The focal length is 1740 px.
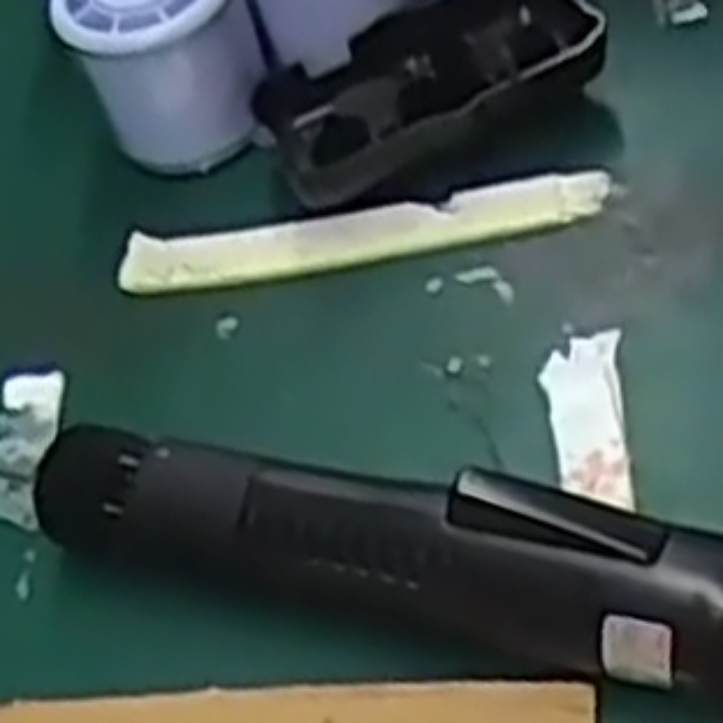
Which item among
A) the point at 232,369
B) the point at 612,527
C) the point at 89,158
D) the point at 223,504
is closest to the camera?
the point at 612,527

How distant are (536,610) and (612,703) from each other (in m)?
0.029

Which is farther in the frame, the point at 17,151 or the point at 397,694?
the point at 17,151

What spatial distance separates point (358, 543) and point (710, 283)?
0.130 metres

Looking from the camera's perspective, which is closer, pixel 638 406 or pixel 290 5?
pixel 638 406

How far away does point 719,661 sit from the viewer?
39.5 cm

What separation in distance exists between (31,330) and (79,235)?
0.037 metres

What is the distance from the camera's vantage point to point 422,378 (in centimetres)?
49.2

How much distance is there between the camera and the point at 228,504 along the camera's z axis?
442mm

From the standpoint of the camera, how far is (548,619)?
408 millimetres

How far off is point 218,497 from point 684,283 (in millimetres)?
145

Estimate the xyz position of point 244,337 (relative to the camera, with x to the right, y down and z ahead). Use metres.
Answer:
(-0.034, -0.007, 0.513)

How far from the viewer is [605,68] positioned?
21.66 inches

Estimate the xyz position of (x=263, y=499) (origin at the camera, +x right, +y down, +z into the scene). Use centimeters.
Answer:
(-2.5, 3.5, 44.0)

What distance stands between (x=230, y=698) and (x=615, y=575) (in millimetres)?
101

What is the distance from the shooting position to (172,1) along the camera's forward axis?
529mm

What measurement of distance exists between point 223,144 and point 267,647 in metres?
0.176

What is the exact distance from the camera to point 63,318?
530 mm

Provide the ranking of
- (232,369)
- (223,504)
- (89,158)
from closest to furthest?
(223,504) < (232,369) < (89,158)

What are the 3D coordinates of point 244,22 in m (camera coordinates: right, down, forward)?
(-0.035, -0.104, 0.551)

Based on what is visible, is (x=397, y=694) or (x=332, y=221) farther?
(x=332, y=221)

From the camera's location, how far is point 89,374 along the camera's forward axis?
51.8cm

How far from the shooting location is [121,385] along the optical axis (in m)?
0.515
